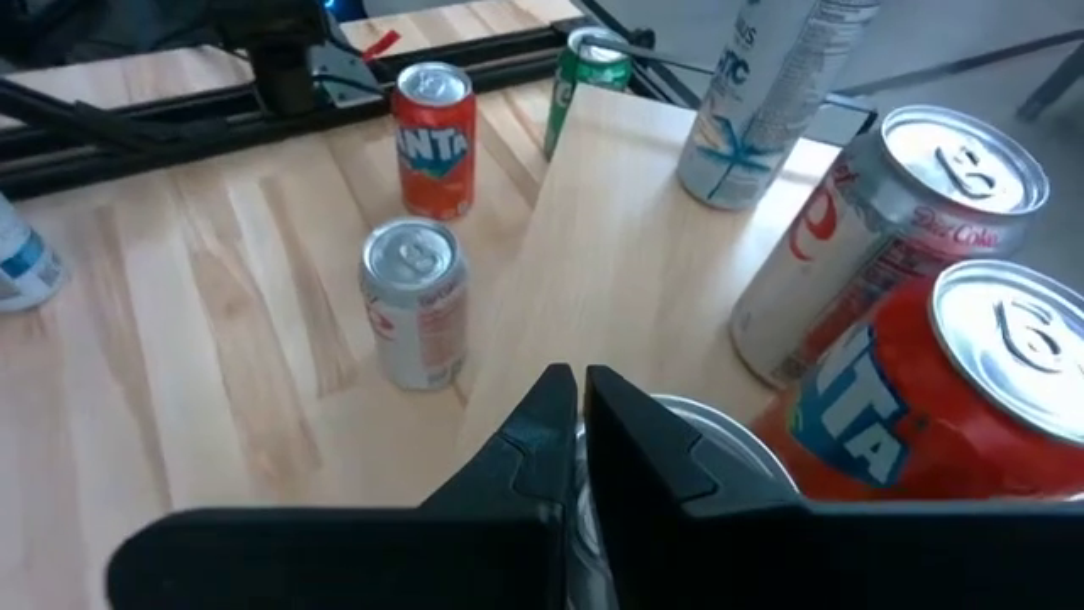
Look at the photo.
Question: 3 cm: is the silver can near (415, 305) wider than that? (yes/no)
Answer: yes

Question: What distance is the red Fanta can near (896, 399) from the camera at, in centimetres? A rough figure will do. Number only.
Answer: 14

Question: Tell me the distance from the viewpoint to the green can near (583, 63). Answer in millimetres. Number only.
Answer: 458

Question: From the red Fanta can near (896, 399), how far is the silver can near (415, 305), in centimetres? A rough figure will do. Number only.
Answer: 23

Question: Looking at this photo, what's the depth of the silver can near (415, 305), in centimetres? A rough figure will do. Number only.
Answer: 31

